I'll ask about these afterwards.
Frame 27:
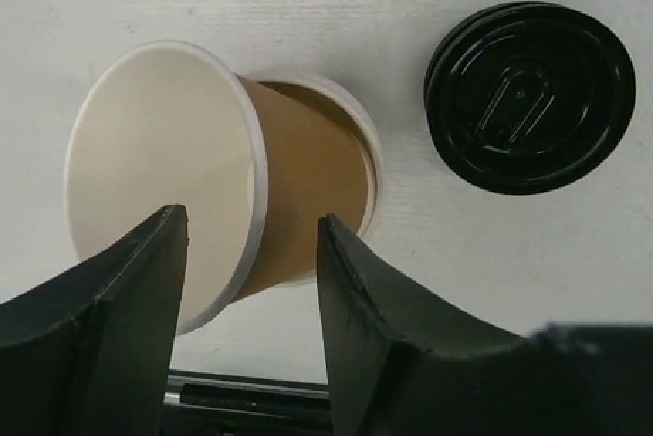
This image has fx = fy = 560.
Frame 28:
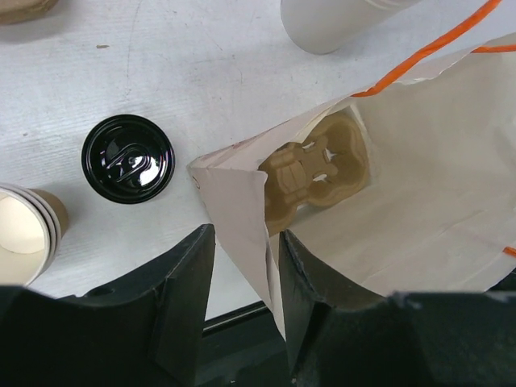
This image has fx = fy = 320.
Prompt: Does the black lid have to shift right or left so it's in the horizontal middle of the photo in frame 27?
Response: Left

